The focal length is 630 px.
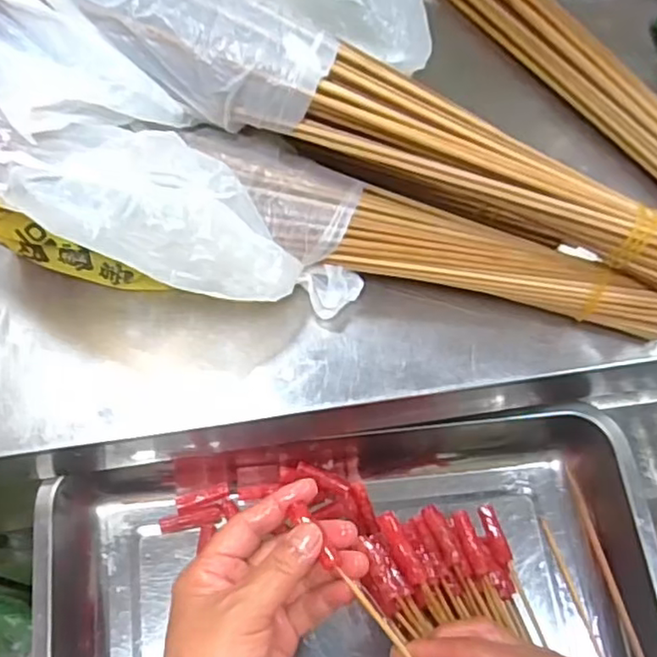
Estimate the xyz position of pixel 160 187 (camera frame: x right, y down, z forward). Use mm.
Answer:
(-80, -63, 304)

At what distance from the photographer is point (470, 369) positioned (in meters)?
0.371

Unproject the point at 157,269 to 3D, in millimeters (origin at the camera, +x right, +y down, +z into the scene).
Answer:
(-85, -27, 310)

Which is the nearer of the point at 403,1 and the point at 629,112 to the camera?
the point at 403,1

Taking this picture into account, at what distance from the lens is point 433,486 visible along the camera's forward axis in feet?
1.464

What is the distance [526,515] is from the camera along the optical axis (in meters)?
0.442

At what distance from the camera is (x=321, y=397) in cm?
36.0

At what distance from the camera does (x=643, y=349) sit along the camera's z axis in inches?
15.10

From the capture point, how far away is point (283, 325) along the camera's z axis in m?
0.381

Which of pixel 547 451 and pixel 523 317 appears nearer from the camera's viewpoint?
pixel 523 317

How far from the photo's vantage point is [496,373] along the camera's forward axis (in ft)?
1.215

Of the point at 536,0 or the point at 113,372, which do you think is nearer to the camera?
the point at 113,372

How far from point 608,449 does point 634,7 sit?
33.8 cm

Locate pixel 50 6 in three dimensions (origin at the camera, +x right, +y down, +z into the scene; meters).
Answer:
(-0.132, -0.147, 0.312)

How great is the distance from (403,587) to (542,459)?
0.585 ft

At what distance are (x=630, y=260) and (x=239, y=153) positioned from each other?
214 millimetres

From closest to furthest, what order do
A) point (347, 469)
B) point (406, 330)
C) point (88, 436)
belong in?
point (88, 436)
point (406, 330)
point (347, 469)

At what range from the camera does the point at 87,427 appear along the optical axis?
34.4 cm

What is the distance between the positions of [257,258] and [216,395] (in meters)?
0.082

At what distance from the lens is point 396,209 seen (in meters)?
0.365

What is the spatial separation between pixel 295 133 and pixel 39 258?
0.551 ft

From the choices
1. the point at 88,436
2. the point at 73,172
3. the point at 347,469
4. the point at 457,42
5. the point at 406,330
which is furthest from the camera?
the point at 457,42

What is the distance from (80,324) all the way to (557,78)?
1.206ft
